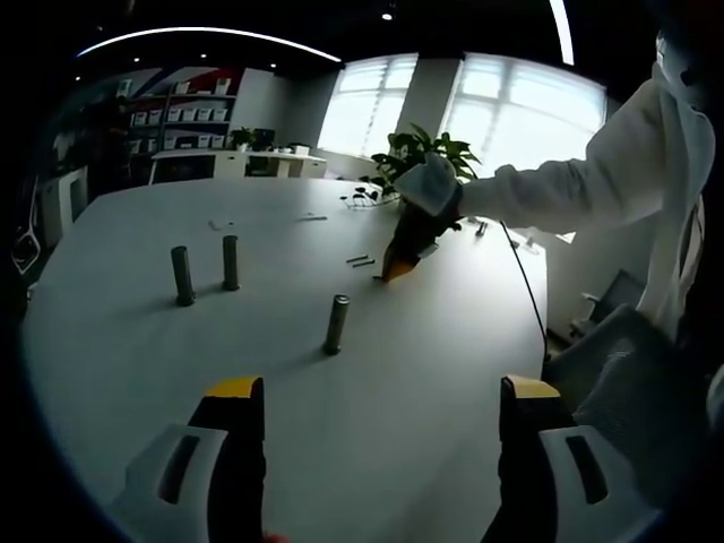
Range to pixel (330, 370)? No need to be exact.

21 cm

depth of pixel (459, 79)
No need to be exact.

208 cm

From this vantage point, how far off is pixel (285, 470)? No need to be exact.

11 cm

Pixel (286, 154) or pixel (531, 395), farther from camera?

pixel (286, 154)

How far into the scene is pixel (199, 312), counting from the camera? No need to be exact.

21 cm

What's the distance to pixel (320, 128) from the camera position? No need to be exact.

389 cm

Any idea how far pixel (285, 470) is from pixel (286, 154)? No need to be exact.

378 cm

